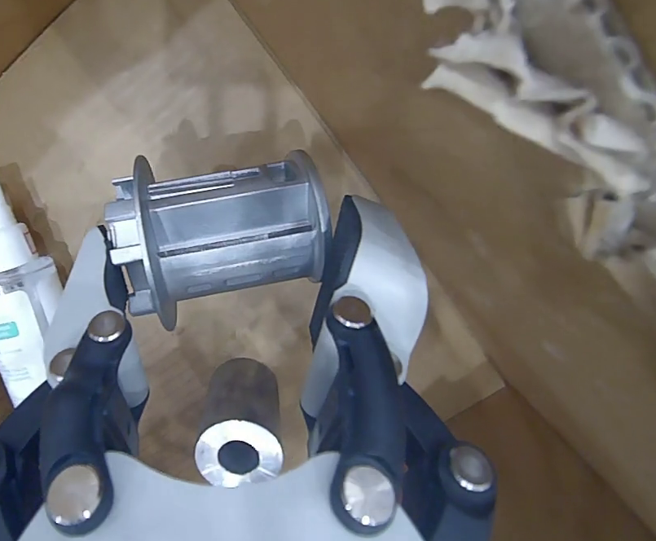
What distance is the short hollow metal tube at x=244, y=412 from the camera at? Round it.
17 cm.
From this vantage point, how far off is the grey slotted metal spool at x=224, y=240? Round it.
11 cm.
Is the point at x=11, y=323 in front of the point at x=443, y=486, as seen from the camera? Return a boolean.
False
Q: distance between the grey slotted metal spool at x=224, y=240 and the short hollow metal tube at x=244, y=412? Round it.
10 cm.
